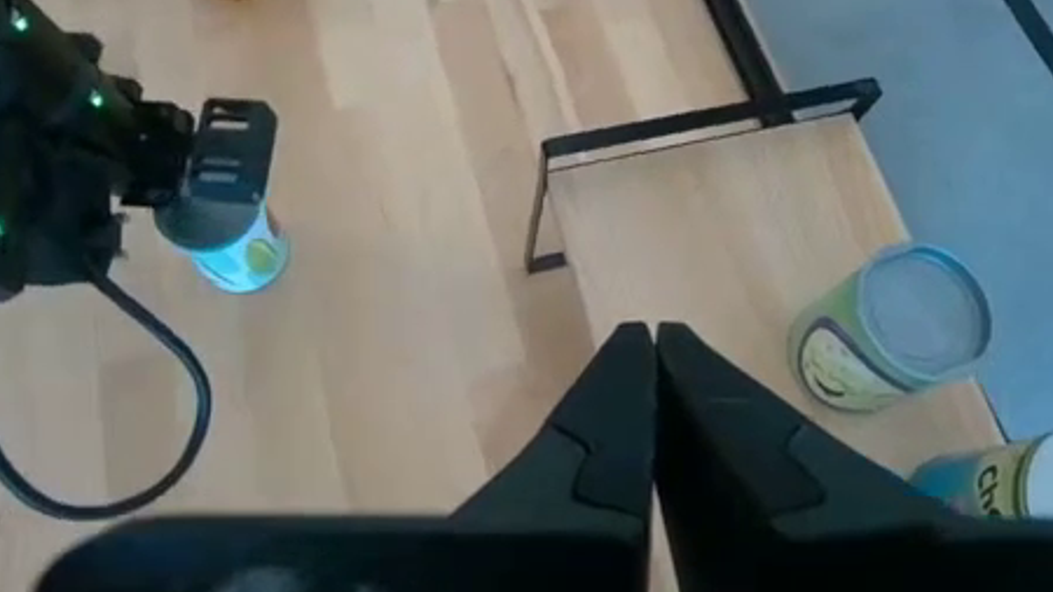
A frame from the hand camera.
Question: To get the lid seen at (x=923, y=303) out of the picture by the longest sideways route, do I slide it right or left?
Answer: left

Question: Sweeping sideways from the photo's centre, which direction gets you to the lid before you hit the edge, left or right?
Answer: right

